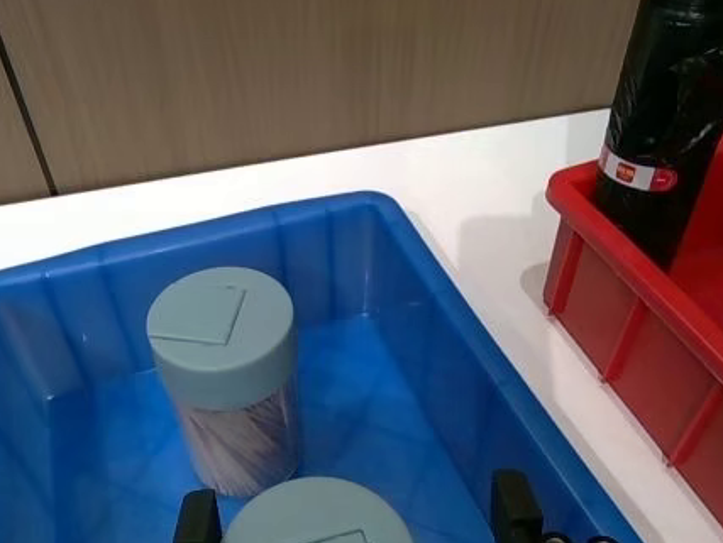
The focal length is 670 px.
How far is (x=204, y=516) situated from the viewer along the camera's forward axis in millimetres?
166

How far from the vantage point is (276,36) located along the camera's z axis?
1.312ft

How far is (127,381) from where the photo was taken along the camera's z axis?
29.6 centimetres

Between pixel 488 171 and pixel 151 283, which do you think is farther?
pixel 488 171

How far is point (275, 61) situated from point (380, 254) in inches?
6.96

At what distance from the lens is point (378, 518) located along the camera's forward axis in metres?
0.16

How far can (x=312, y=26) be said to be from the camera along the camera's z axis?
1.323ft

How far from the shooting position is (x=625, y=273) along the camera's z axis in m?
0.27

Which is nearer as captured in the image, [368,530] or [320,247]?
[368,530]

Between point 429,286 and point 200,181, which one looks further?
point 200,181

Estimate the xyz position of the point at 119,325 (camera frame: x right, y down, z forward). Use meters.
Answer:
(-0.103, 0.023, 0.279)

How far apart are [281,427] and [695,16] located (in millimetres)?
200

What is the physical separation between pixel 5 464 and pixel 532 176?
0.35 m

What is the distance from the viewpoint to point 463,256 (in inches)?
14.88

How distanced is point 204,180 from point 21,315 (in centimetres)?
19.4

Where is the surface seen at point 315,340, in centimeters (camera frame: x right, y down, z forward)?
(-2.2, 3.3, 32.0)

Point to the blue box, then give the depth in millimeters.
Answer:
(39, 396), 275 millimeters

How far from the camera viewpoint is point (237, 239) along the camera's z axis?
276mm
